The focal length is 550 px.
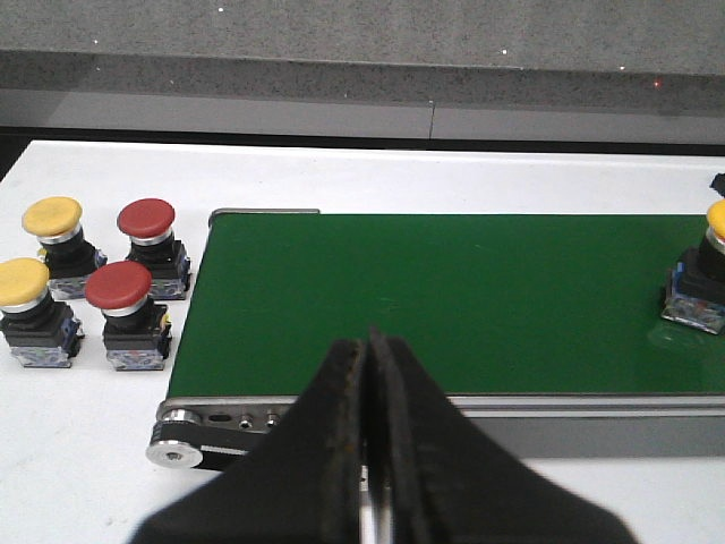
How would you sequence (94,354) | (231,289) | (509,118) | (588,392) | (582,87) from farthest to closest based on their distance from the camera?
(509,118) → (582,87) → (94,354) → (231,289) → (588,392)

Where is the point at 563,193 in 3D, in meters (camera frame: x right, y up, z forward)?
(0.194, 0.052, 0.542)

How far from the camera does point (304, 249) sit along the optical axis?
377mm

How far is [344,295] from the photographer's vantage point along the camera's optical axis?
0.349 meters

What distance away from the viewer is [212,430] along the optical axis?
0.925 ft

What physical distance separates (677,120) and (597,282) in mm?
311

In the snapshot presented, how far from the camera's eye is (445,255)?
14.86 inches

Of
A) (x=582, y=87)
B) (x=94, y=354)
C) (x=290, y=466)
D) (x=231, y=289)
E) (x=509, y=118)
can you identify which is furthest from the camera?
(x=509, y=118)

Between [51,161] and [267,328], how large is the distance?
1.179ft

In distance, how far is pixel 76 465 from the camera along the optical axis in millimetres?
333

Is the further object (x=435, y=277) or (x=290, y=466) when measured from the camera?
(x=435, y=277)

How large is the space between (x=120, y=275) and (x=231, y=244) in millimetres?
72

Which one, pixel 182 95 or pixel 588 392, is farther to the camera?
pixel 182 95

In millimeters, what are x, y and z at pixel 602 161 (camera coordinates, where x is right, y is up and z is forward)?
(248, 89, 582)

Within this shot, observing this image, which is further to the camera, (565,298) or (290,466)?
(565,298)

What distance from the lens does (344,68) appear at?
0.523 meters

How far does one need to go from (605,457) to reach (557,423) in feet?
0.186

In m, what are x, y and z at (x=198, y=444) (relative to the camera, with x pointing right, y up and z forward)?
(-0.081, -0.098, 0.276)

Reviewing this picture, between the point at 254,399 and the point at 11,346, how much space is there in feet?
0.599

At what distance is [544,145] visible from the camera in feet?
1.956

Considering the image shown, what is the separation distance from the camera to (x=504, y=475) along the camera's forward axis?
0.068 meters

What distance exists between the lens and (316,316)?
33.5 cm

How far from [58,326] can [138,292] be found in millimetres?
71
